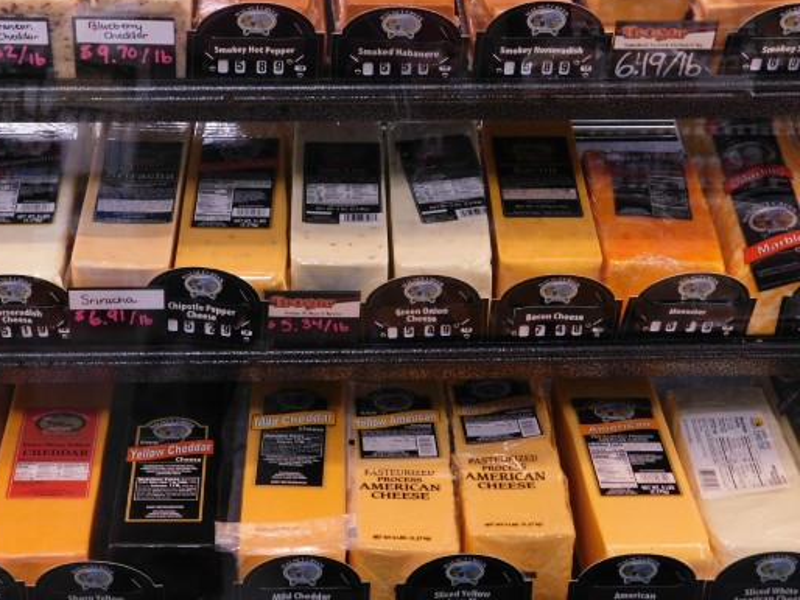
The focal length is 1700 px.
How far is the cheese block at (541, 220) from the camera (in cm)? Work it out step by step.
Edge pixels: (486, 122), (500, 296)
True size ≈ 17.7 cm
Size in the image = √((500 - 486)² + (296 - 122)²) = 175 px
Distance from the camera = focal length · true size / size in the image = 1700 · 17.7 / 175 = 171.9 cm
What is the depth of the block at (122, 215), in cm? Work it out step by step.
Edge pixels: (140, 122), (116, 287)
True size ≈ 16.9 cm
Size in the image = √((140 - 116)² + (287 - 122)²) = 167 px
Distance from the camera = focal length · true size / size in the image = 1700 · 16.9 / 167 = 172.0 cm
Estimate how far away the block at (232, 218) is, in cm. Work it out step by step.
Edge pixels: (260, 123), (260, 293)
True size ≈ 17.2 cm
Size in the image = 293 - 123 = 170 px
Distance from the camera = focal length · true size / size in the image = 1700 · 17.2 / 170 = 172.0 cm
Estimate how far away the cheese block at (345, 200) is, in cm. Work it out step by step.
Edge pixels: (339, 124), (339, 292)
True size ≈ 17.1 cm
Size in the image = 292 - 124 = 168 px
Distance from the camera = focal length · true size / size in the image = 1700 · 17.1 / 168 = 173.0 cm
